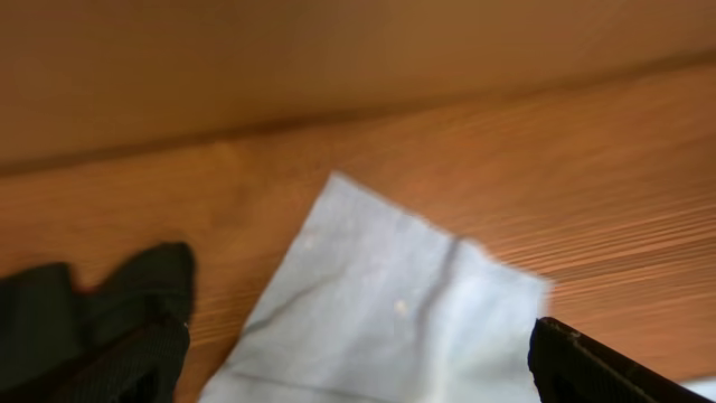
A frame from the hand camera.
you're the gripper. is the light blue cloth garment located at (392, 320) less than 10 centimetres from your fingertips? Yes or no?

no

What's the depth to the black garment located at (75, 364)? Round it.

6 centimetres

How far across, left or right, is the black garment located at (75, 364) from the jaws? Round it.

5 centimetres to the left

